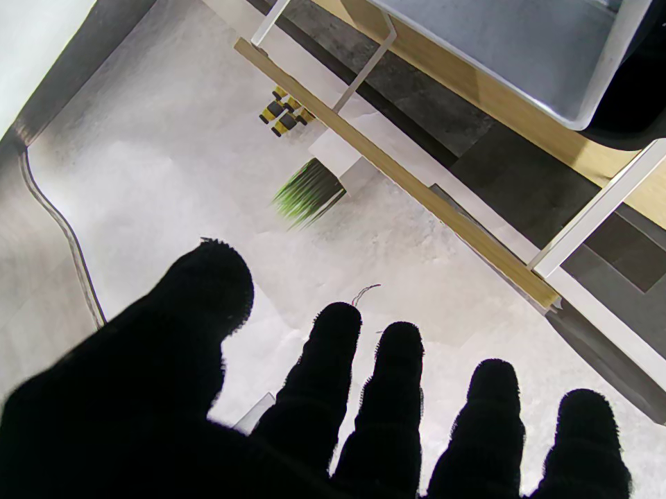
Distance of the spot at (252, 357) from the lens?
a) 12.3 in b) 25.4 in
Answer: b
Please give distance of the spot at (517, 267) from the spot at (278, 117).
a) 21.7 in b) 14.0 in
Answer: a
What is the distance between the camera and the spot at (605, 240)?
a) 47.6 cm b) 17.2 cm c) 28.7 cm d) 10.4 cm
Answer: a
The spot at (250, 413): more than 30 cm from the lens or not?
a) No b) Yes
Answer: b
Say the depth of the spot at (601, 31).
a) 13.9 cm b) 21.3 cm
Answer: b
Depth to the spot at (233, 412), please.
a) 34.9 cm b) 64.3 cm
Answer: b
